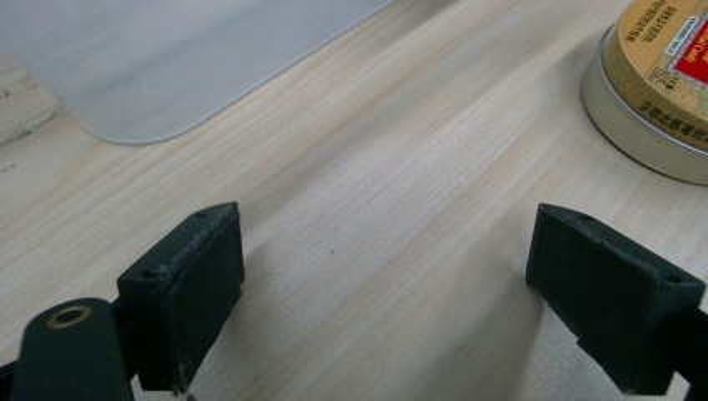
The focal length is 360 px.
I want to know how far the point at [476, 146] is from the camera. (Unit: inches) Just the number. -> 5.0
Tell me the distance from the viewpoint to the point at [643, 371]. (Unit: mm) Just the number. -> 62
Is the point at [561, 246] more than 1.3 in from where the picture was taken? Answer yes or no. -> Yes
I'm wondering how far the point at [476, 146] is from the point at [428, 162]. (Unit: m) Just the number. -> 0.019
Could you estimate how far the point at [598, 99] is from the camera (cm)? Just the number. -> 12.4
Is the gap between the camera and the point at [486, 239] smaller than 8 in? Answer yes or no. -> Yes
